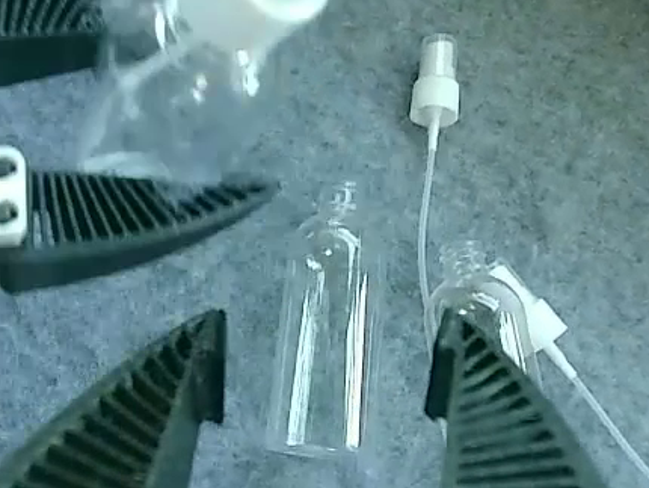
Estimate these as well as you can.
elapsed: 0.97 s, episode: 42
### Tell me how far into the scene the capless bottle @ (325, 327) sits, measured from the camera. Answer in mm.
294

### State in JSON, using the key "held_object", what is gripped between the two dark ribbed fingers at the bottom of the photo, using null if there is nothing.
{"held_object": null}

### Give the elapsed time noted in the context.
0.97 s

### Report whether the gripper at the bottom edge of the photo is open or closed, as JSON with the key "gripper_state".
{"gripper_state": "open"}

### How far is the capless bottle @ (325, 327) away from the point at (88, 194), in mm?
167

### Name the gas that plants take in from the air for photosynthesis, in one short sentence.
Plants take in carbon dioxide.

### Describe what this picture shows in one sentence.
Clear plastic bottles and white spray pump tops with thin tubes lie on a grey-blue fuzzy surface, with dark ribbed gripper fingers at the bottom and another set at the upper left near a blurry clear object.

